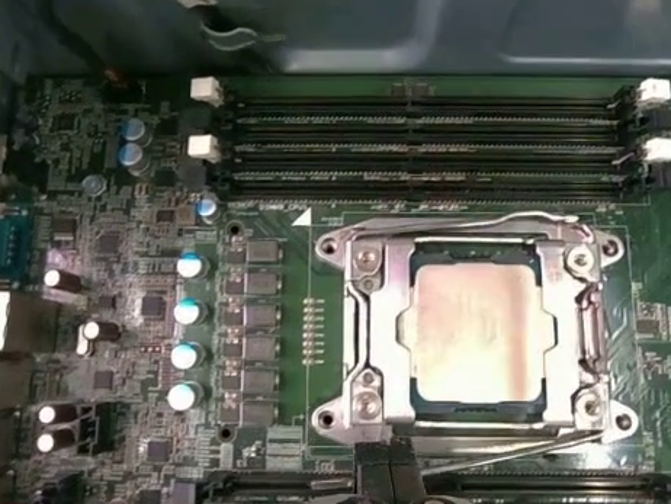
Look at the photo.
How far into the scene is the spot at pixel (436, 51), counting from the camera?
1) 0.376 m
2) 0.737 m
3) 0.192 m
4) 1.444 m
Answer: 3
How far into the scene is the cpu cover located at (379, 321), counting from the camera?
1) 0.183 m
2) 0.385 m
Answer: 1
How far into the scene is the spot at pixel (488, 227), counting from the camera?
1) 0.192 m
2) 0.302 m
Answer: 1
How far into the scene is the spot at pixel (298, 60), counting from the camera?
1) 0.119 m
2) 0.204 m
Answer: 2
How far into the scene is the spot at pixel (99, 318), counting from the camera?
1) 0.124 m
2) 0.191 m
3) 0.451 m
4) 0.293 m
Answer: 2
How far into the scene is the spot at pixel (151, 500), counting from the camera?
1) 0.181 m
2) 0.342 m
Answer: 1
